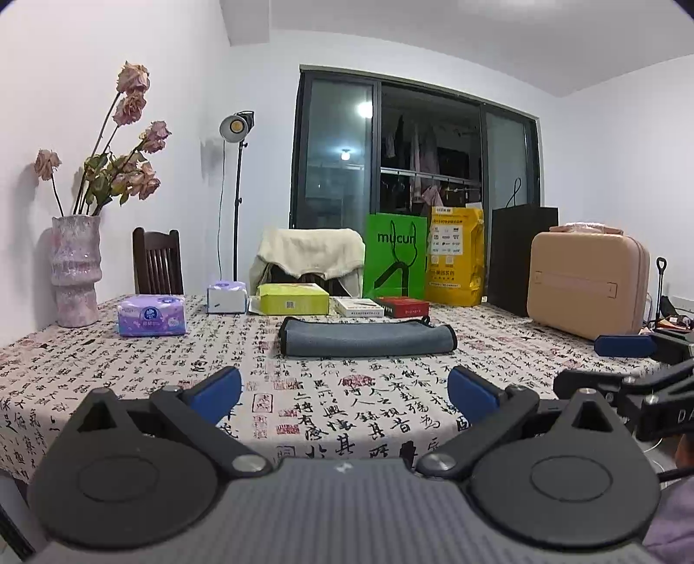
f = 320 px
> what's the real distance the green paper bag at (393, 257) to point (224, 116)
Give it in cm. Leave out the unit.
193
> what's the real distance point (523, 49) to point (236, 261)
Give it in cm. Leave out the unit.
316
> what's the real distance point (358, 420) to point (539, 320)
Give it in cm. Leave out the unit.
62
